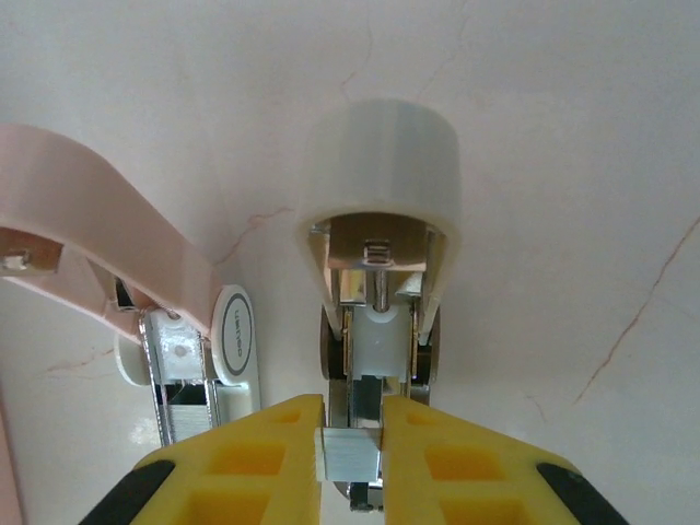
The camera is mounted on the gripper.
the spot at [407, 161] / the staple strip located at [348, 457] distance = 0.068 m
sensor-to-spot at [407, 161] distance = 0.050 m
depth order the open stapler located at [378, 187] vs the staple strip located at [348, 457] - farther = the staple strip
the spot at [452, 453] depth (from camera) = 0.070 m
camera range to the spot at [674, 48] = 0.106 m
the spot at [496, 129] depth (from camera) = 0.112 m
